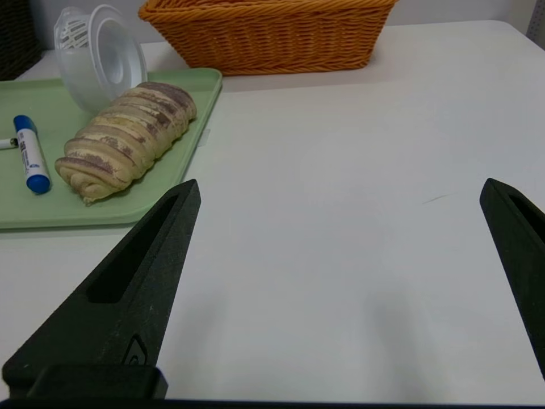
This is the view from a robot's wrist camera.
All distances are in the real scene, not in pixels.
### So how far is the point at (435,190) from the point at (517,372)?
around 13.7cm

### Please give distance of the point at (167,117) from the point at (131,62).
around 11.9cm

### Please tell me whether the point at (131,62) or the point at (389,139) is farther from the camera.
the point at (131,62)

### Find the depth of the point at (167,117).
around 33.7cm

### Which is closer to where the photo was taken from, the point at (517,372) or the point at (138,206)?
the point at (517,372)

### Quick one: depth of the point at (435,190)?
around 26.6cm

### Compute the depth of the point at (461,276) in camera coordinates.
around 20.7cm

